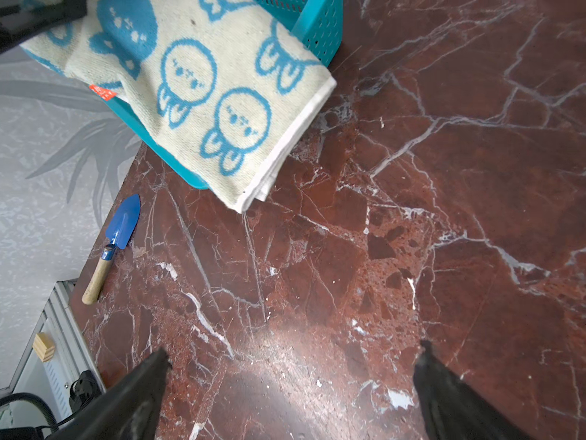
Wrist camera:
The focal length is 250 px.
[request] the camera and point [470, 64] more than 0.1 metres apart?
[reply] Yes
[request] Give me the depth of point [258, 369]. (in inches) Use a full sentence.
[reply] In this image, the depth of point [258, 369] is roughly 11.7 inches.
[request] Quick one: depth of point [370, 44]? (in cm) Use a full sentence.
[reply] Point [370, 44] lies at roughly 29.4 centimetres from the camera.
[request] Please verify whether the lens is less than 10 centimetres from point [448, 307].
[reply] No
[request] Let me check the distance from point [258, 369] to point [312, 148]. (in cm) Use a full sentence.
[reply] The distance of point [258, 369] from point [312, 148] is about 25.9 centimetres.
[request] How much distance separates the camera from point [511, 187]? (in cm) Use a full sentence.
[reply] Point [511, 187] lies at roughly 21.8 centimetres from the camera.
